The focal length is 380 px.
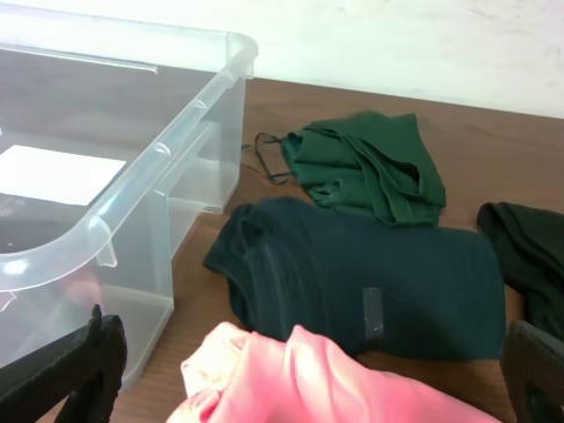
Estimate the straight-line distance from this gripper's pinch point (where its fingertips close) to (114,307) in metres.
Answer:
0.14

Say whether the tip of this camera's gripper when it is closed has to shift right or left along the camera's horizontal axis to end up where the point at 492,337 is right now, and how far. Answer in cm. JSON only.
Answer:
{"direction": "right", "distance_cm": 13.0}

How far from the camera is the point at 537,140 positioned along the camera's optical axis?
1.620 feet

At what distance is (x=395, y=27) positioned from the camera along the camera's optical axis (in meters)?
0.53

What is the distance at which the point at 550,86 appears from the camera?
0.53 m

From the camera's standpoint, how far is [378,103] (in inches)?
21.86

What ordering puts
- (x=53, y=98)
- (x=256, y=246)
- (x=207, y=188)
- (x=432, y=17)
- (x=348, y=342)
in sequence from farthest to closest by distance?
(x=432, y=17)
(x=53, y=98)
(x=207, y=188)
(x=256, y=246)
(x=348, y=342)

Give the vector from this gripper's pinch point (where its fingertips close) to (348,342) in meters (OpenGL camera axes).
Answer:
(0.034, -0.047, -0.141)

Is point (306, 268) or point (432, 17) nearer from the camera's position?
point (306, 268)

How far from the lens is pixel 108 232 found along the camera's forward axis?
16.0cm

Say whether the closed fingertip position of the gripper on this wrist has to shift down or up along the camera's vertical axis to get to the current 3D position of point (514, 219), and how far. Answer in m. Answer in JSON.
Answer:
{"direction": "up", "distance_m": 0.028}

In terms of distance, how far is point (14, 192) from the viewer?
358 mm

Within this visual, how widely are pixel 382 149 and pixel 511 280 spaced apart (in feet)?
0.51

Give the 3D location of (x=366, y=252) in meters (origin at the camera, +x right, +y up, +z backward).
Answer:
(0.062, -0.030, -0.277)

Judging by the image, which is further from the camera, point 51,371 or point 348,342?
point 348,342

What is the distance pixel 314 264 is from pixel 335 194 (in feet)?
0.29

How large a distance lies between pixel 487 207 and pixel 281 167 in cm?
21.1

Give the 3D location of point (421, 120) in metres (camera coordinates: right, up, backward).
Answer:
(0.197, 0.128, -0.522)

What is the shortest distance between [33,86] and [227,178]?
0.22 metres

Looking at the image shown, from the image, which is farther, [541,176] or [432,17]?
[432,17]

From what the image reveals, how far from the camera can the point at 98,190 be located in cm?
36.1

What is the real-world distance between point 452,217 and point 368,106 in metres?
0.24

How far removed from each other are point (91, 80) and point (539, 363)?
417mm

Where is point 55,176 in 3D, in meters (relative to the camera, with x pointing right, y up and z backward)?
(-0.213, 0.033, -0.376)

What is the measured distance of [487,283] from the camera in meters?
0.26

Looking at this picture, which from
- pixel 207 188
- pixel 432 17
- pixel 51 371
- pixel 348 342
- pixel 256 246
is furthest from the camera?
pixel 432 17

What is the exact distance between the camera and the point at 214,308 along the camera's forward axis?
281mm
